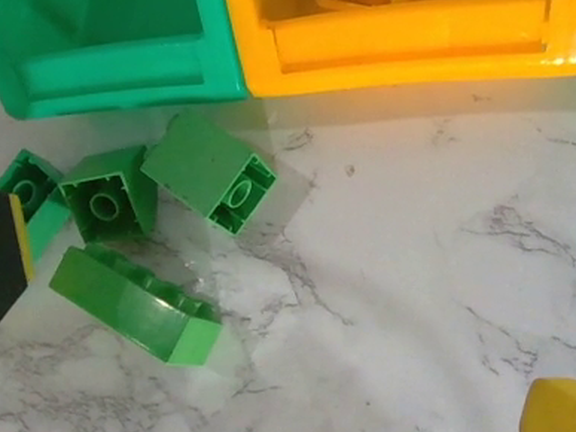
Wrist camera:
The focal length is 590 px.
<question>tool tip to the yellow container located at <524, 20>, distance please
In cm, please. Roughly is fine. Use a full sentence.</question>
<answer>The Euclidean distance from the gripper fingertips to the yellow container located at <524, 20> is 16 centimeters.</answer>
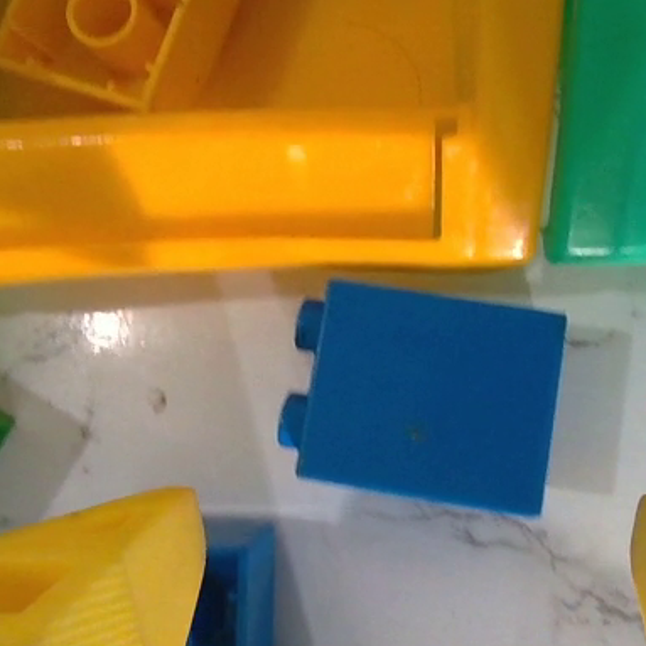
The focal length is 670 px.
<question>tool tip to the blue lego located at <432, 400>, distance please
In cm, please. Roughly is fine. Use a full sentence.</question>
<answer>The Euclidean distance from the gripper fingertips to the blue lego located at <432, 400> is 2 centimeters.</answer>
